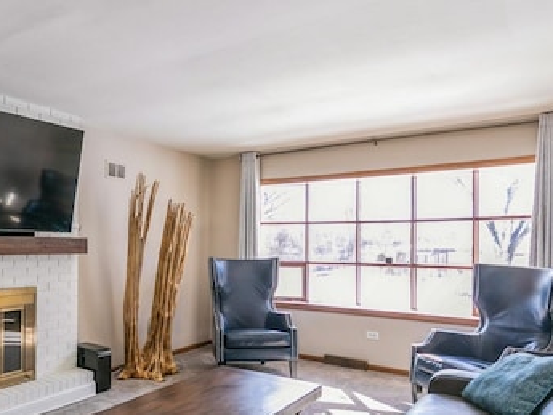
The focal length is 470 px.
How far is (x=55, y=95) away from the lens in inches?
130

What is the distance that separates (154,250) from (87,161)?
4.10 ft

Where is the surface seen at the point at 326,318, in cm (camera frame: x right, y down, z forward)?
(50, 121, 519)

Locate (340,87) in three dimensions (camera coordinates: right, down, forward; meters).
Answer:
(0.41, -0.83, 3.47)

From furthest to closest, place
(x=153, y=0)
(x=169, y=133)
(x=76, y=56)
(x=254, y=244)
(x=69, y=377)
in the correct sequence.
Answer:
(x=254, y=244)
(x=169, y=133)
(x=69, y=377)
(x=76, y=56)
(x=153, y=0)

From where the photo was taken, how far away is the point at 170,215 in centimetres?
457

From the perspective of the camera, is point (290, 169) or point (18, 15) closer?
point (18, 15)

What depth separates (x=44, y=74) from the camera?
2892 mm

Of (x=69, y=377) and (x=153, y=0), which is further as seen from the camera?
(x=69, y=377)

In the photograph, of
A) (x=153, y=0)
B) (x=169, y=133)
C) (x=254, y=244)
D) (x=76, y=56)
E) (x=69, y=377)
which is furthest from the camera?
(x=254, y=244)

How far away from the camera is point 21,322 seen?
11.0ft

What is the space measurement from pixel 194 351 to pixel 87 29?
399cm

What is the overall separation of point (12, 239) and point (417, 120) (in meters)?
3.54

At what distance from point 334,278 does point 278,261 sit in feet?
2.55

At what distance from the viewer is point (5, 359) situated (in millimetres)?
3191

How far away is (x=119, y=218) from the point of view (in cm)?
448

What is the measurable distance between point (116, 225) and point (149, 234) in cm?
51

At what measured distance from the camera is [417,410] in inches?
93.4

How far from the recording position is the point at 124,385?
3.86 metres

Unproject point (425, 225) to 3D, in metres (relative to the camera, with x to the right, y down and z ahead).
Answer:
(1.42, 0.20, 5.02)

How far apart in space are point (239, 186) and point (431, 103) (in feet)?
8.07

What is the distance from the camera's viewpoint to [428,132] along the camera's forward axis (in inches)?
192

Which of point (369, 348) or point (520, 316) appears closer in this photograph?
point (520, 316)
